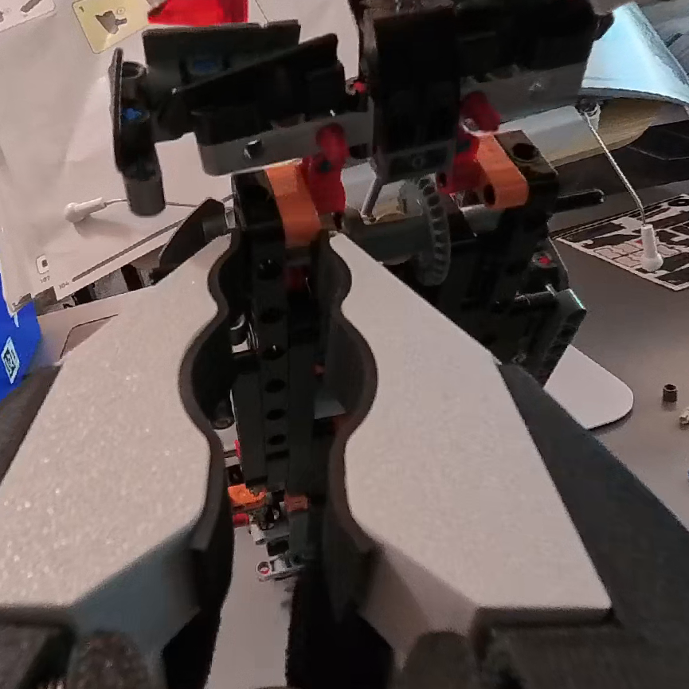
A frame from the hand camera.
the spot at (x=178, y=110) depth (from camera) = 0.117 meters.
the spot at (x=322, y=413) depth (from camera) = 0.175 meters.
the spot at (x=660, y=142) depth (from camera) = 0.706 meters.
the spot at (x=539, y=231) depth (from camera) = 0.158 meters.
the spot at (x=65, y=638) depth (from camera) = 0.061 meters.
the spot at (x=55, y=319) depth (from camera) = 0.714 meters.
